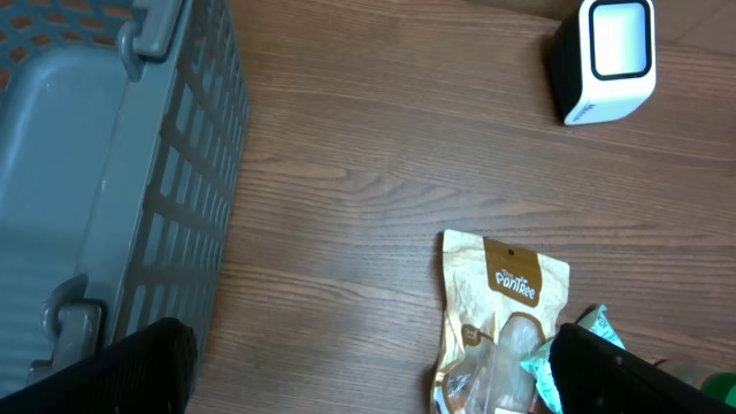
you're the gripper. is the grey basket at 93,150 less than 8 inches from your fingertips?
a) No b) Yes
a) No
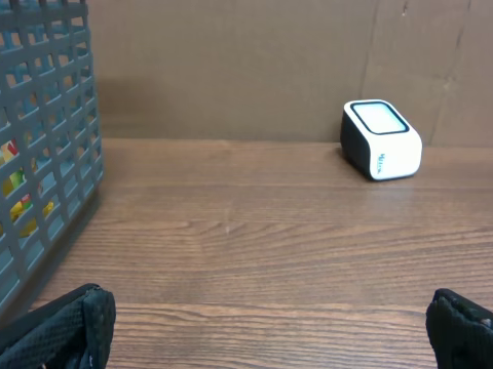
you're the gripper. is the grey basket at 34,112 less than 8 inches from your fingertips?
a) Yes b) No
b) No
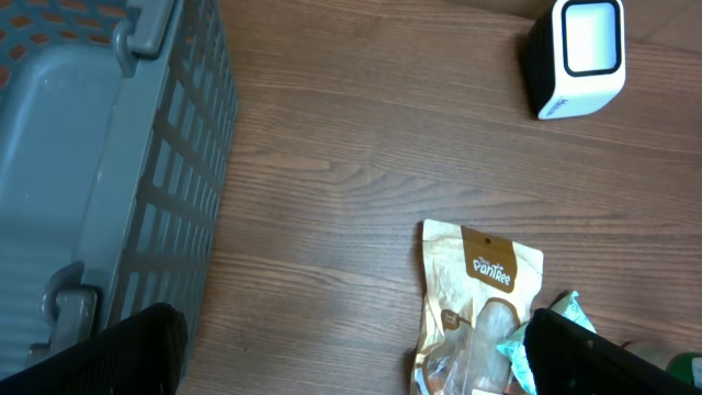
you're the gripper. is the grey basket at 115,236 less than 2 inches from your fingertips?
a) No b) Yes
a) No
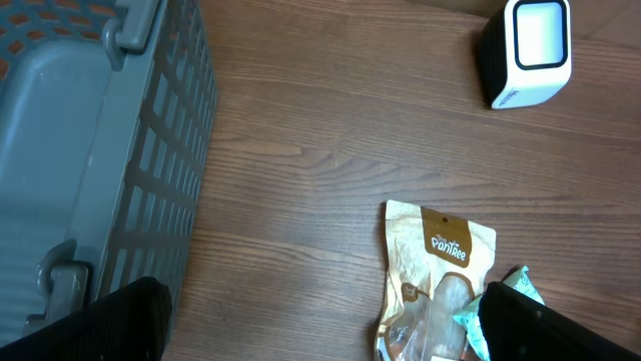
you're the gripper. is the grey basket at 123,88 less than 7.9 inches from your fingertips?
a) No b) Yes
b) Yes
